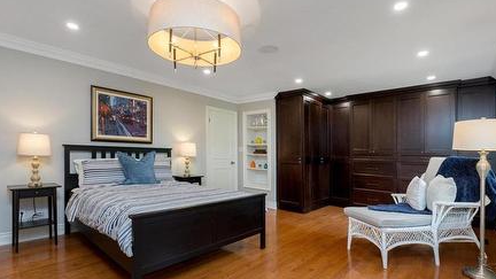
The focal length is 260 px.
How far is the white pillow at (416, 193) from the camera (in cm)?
286.9
